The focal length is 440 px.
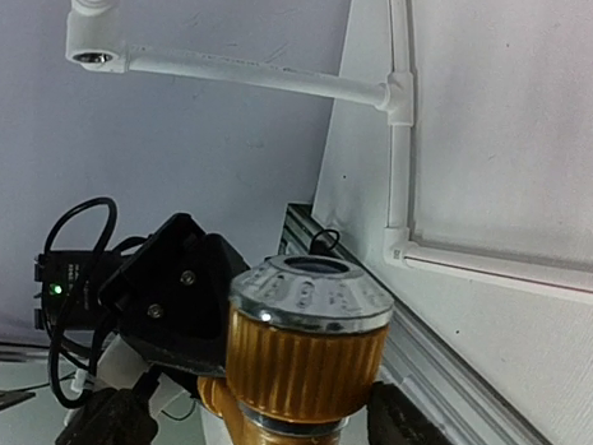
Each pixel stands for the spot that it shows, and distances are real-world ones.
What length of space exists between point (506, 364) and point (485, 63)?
31.5 cm

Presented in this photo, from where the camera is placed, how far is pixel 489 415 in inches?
16.14

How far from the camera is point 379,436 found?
9.0cm

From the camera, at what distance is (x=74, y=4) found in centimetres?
23.0

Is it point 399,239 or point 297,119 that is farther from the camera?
point 297,119

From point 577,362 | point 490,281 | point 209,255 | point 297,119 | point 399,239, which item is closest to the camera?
point 209,255

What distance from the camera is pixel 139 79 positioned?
60.3 centimetres

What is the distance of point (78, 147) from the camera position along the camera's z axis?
606 millimetres

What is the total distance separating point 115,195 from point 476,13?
580mm

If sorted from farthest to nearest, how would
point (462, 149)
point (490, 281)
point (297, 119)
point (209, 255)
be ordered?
point (297, 119), point (462, 149), point (490, 281), point (209, 255)

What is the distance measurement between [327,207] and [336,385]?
666 millimetres

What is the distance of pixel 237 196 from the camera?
2.467ft

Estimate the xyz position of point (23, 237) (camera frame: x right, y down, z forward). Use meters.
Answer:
(-0.445, 0.032, 0.624)

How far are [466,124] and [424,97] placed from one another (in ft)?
0.273

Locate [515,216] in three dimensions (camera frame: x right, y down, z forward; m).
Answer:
(0.219, -0.003, 0.402)

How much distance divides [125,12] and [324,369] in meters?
0.627

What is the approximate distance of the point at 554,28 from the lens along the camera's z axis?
0.340m

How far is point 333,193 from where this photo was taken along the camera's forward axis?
732 millimetres

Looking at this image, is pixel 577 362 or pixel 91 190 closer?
pixel 577 362

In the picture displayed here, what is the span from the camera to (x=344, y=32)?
707 millimetres

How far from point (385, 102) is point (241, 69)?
7.39 inches

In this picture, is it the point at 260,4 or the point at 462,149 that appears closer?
the point at 462,149

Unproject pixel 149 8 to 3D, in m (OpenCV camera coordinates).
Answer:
(-0.212, -0.314, 0.566)
